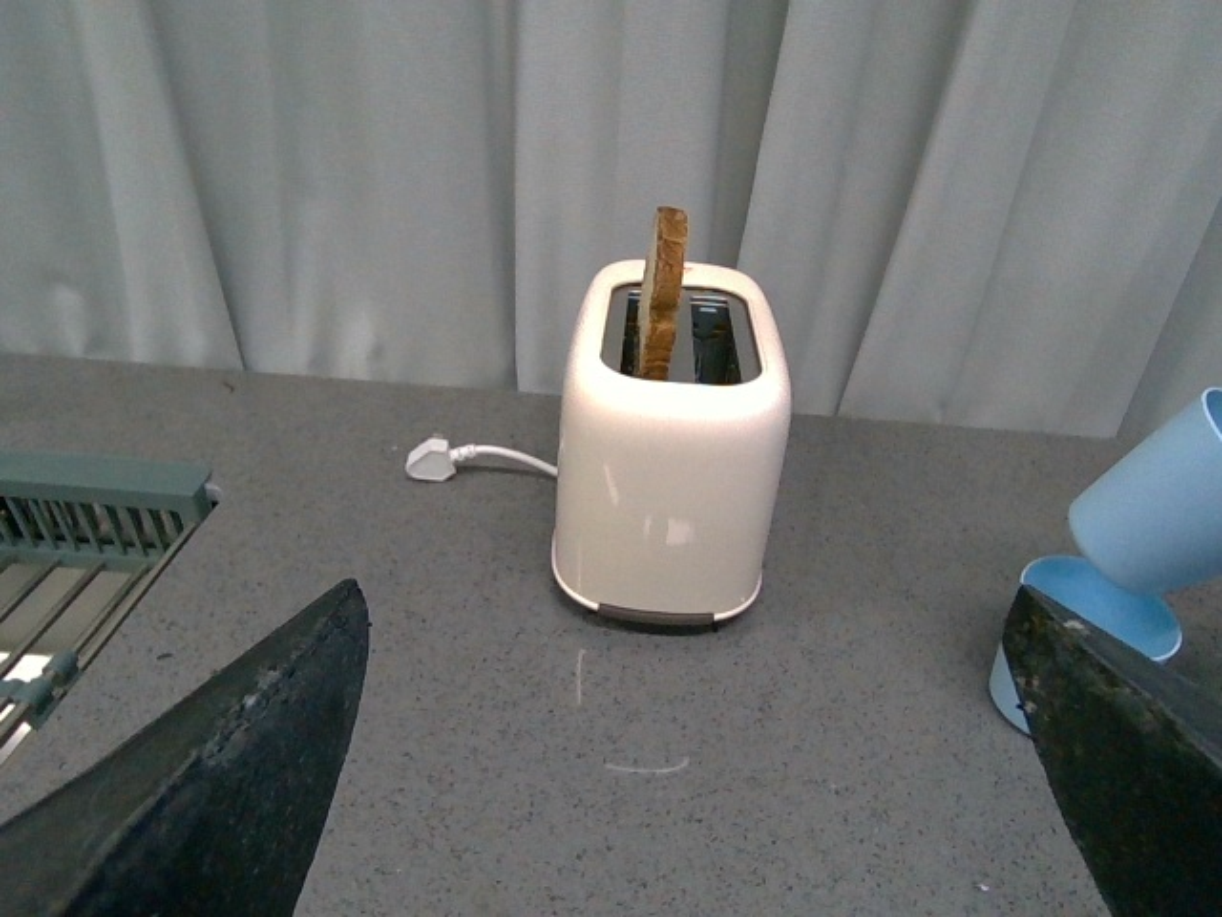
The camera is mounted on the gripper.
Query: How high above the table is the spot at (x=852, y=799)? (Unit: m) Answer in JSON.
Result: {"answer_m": 0.00}
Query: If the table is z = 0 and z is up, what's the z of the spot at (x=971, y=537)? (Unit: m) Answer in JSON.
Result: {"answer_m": 0.00}
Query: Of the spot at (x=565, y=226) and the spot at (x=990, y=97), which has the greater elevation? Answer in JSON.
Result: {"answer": "spot at (x=990, y=97)"}
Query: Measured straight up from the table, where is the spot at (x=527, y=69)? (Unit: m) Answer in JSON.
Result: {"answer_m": 0.28}
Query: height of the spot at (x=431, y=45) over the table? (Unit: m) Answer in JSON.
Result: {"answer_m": 0.29}
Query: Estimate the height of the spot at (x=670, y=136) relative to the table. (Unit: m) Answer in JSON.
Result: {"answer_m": 0.24}
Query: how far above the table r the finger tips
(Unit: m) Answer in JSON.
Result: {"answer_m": 0.28}
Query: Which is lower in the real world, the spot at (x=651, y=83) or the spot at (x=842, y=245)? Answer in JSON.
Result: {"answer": "spot at (x=842, y=245)"}
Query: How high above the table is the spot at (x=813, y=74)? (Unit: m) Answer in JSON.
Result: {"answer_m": 0.29}
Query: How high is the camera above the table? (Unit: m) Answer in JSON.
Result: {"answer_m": 0.35}
